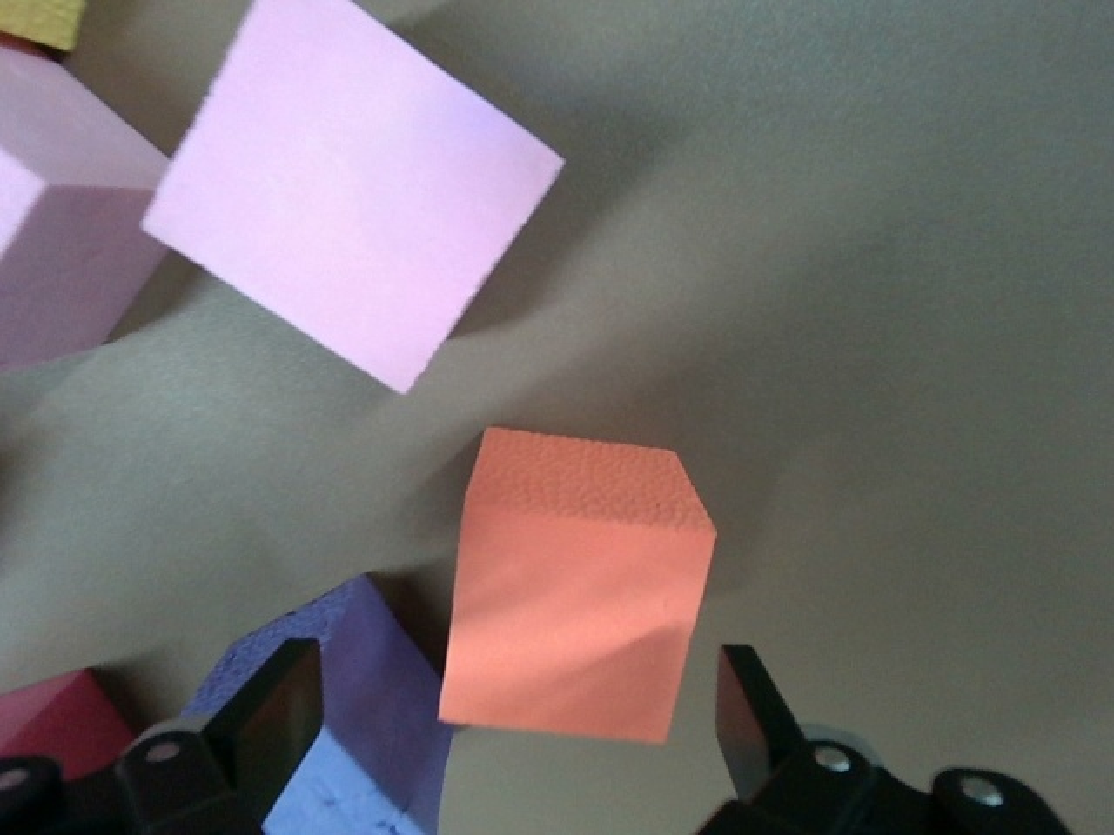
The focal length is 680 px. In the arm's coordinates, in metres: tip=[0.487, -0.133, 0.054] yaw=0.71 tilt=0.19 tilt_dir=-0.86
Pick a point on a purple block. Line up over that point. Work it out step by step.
Purple block: at (348, 714)
Spot straight below the gripper: (520, 674)
Error right in the picture ≈ -0.049 m
Error up in the picture ≈ -0.021 m
Picture right, in the arm's axes = (cos(yaw), sin(yaw)) = (cos(0.71), sin(0.71)) = (0.758, 0.652)
Picture up, in the arm's axes = (-sin(yaw), cos(yaw)) = (-0.652, 0.758)
Move = error right × picture right + error up × picture up = -0.049 × (0.758, 0.652) + (-0.021) × (-0.652, 0.758) = (-0.023, -0.048) m
Target = tip + move = (0.487, -0.133) + (-0.023, -0.048) = (0.464, -0.181) m
Length of the move = √((-0.023)² + (-0.048)²) = 0.053 m
Lined up before the move (within 0.02 m)? 0.053 ≥ 0.02, so no
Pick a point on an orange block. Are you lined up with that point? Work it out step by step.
Orange block: at (575, 592)
Spot straight below the gripper: (520, 674)
Error right in the picture ≈ 0.014 m
Error up in the picture ≈ 0.022 m
Picture right, in the arm's axes = (cos(yaw), sin(yaw)) = (cos(0.71), sin(0.71)) = (0.758, 0.652)
Picture up, in the arm's axes = (-sin(yaw), cos(yaw)) = (-0.652, 0.758)
Move = error right × picture right + error up × picture up = 0.014 × (0.758, 0.652) + 0.022 × (-0.652, 0.758) = (-0.004, 0.026) m
Target = tip + move = (0.487, -0.133) + (-0.004, 0.026) = (0.483, -0.107) m
Length of the move = √((-0.004)² + 0.026²) = 0.026 m
Lined up (within 0.02 m)? 0.026 ≥ 0.02, so no
